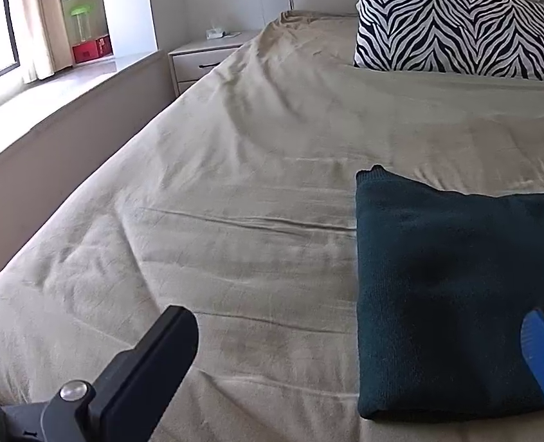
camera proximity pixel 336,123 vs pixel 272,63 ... pixel 336,123
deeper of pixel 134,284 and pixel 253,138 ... pixel 253,138
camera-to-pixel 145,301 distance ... 38.3 cm
